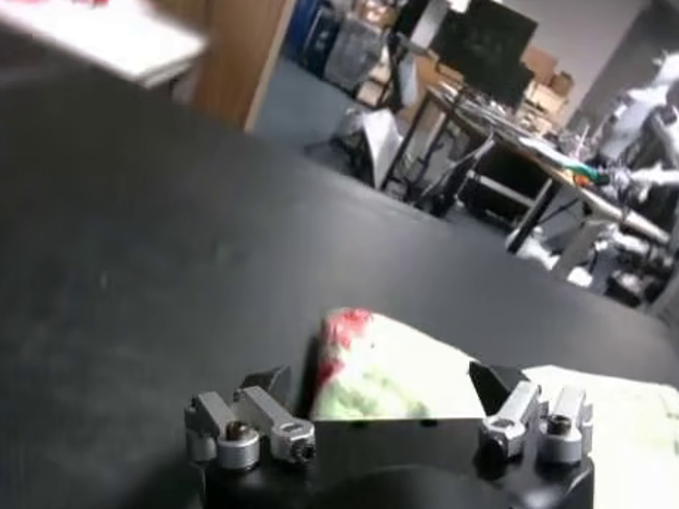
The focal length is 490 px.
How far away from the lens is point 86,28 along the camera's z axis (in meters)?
0.654

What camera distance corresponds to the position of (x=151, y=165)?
15.80 inches

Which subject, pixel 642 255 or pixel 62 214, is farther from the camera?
pixel 642 255

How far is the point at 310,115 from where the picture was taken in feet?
14.155

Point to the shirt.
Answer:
(644, 444)

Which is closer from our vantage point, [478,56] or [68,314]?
[68,314]

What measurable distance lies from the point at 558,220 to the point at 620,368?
3.120m

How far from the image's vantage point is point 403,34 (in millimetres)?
2852

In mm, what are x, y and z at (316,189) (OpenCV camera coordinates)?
(-24, -68, 516)

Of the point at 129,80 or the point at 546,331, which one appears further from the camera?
the point at 129,80

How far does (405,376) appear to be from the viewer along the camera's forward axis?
11.13 inches

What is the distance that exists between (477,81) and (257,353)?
6.917 ft

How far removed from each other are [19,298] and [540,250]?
2.926m

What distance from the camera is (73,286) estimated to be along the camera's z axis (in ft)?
0.839

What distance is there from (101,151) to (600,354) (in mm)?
498

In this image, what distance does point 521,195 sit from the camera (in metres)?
3.877

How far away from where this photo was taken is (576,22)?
6898 mm

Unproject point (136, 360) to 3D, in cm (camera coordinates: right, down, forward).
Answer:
(-9.6, 5.0, 23.3)
